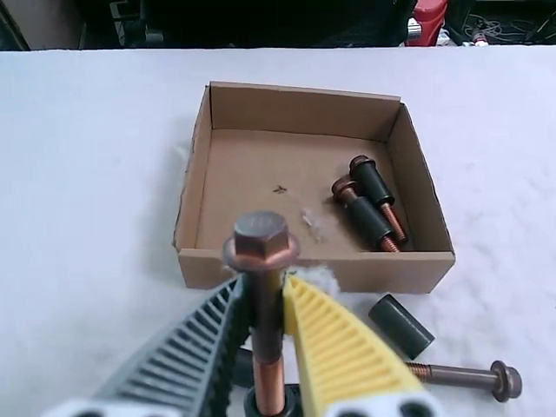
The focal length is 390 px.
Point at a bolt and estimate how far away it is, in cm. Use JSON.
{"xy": [261, 242], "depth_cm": 10.8}
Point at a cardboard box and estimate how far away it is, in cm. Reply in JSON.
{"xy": [304, 103], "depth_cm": 32.2}
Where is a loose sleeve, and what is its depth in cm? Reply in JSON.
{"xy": [401, 323], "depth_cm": 22.1}
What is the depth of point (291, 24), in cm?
64.1
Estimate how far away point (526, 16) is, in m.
2.14
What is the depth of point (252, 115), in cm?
33.4
